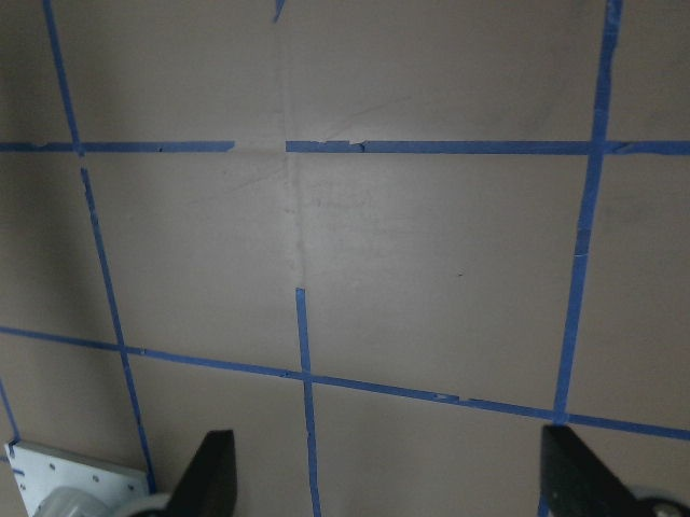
**depth from camera for the spot at (47,339)
[centimetres] A rough figure will do. Don't use digits.**
sixty-four centimetres

**Give the depth of the spot at (619,89) relative to the camera. [centimetres] A rough figure will do. Don't use digits.**
thirty-five centimetres

**Are the camera and the spot at (259,459) separated by more than 100 centimetres?**
no

**Less than 30 centimetres between the lens and the spot at (344,333)?**
no

**How far is the spot at (411,40) from me, looking through this camera? [centimetres] A rough figure will do. Don't use digits.**
thirty-eight centimetres

